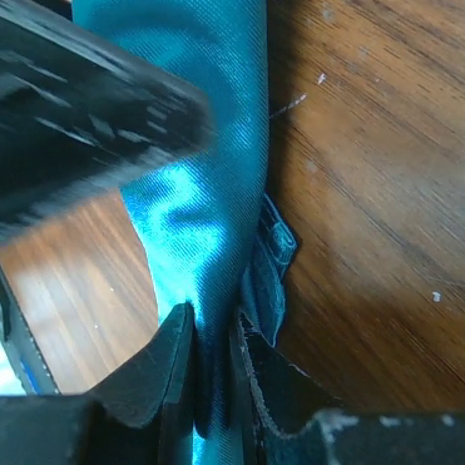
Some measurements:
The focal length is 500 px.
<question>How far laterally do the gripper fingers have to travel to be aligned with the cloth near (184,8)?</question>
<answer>Left: 6 mm</answer>
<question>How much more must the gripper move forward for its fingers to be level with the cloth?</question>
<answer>Around 32 mm</answer>
